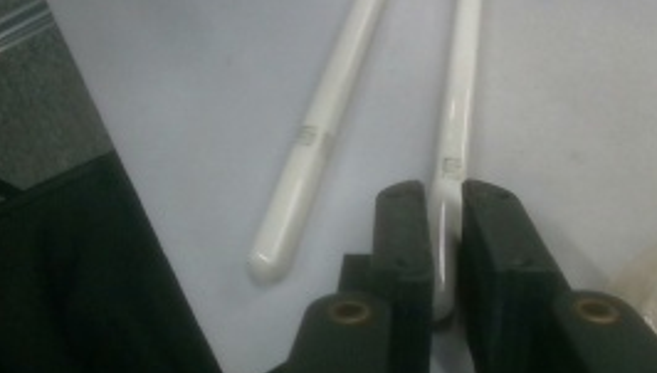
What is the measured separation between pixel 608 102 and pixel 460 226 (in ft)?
0.19

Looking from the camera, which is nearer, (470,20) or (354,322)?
(354,322)

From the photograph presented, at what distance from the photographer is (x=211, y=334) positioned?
114 millimetres

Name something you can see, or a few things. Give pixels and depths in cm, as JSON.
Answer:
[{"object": "white chopstick", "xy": [463, 77], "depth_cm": 12.9}]

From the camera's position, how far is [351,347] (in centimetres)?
6.1

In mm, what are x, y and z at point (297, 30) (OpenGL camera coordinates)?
(-8, 42, -146)

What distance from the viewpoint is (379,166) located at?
0.407 ft

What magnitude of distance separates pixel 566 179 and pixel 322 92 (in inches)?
2.42

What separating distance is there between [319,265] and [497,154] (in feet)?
0.15

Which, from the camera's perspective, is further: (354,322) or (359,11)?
(359,11)

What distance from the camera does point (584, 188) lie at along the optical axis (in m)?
0.11

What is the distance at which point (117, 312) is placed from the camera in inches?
7.07

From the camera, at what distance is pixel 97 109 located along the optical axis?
0.484 ft

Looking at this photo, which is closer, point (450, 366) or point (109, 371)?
point (450, 366)

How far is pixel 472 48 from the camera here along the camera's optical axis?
5.24 inches

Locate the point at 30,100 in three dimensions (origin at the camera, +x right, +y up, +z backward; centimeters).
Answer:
(-52.8, 15.5, -103.1)

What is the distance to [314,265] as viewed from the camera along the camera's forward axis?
117mm

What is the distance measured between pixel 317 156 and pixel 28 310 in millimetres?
120
